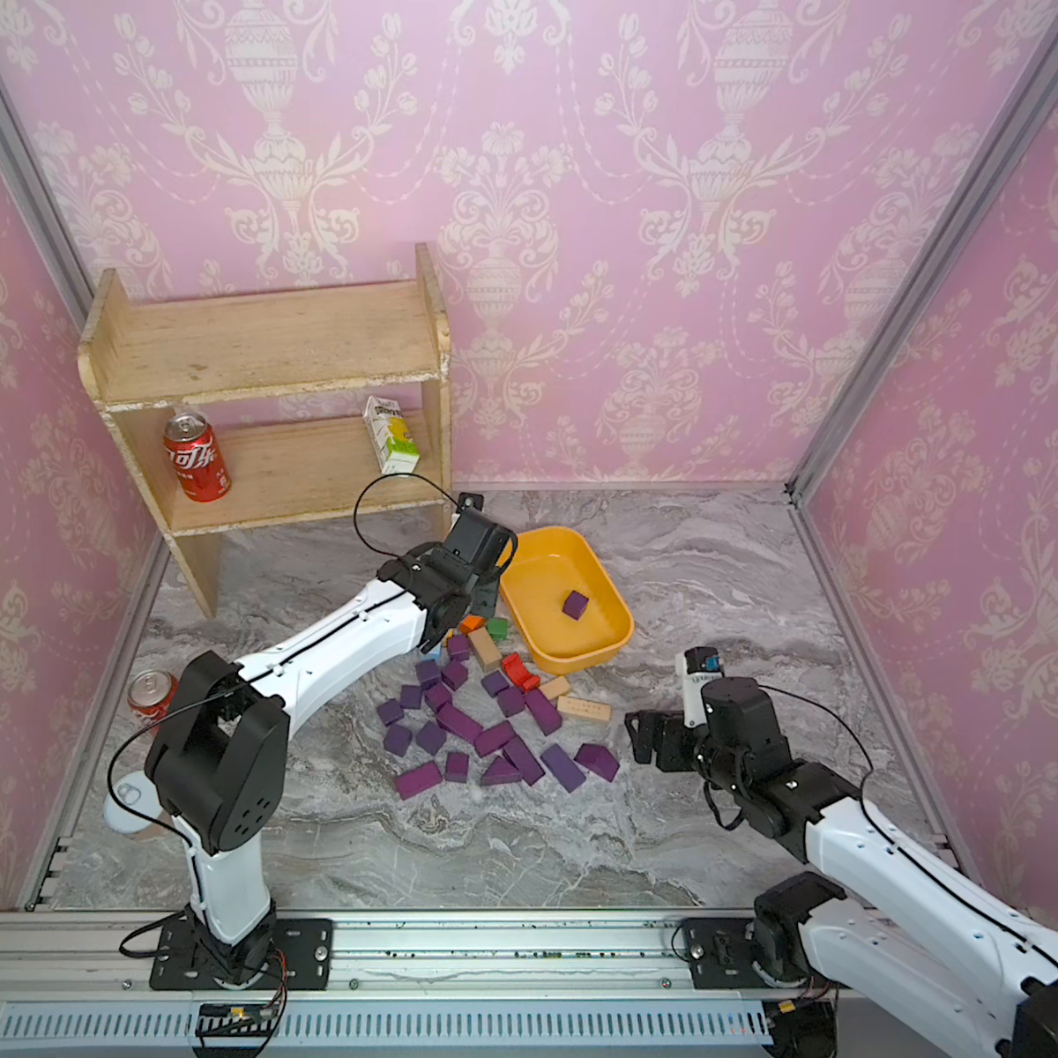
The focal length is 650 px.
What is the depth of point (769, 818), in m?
0.606
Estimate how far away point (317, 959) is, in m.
0.749
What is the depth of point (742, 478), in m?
1.269
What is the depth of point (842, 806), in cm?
58.4
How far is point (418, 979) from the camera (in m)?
0.740
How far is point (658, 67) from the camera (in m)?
0.750
